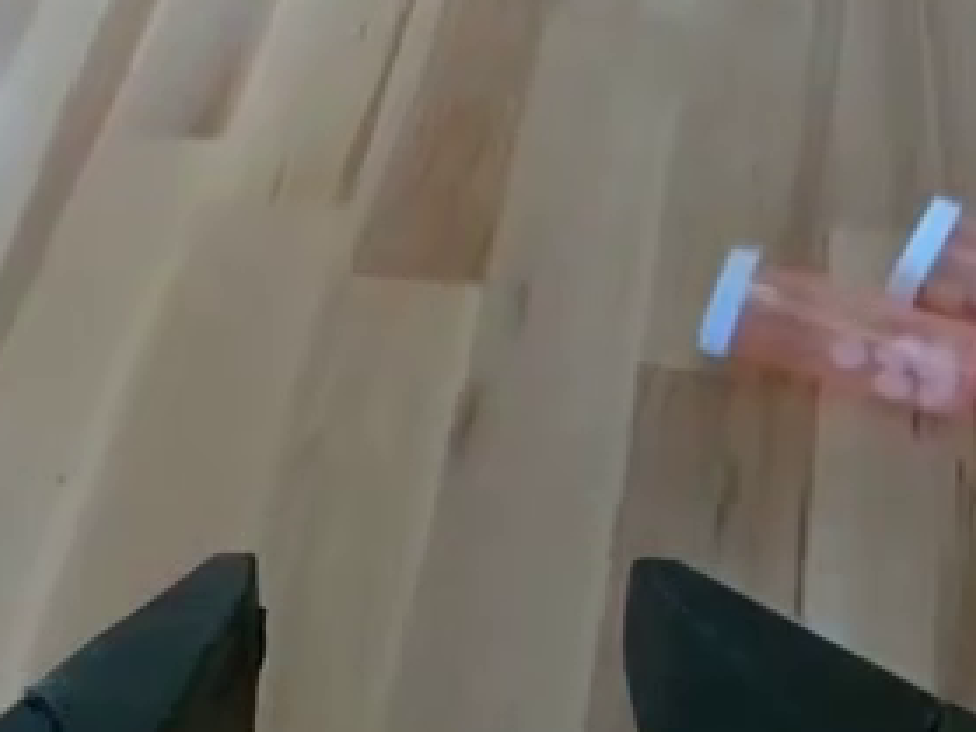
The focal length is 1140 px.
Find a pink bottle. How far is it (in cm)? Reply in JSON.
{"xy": [855, 341], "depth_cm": 27.7}
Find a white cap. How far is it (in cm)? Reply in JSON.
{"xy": [939, 218], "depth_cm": 26.5}
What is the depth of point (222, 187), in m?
0.34
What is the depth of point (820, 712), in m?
0.07
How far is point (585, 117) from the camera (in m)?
0.33
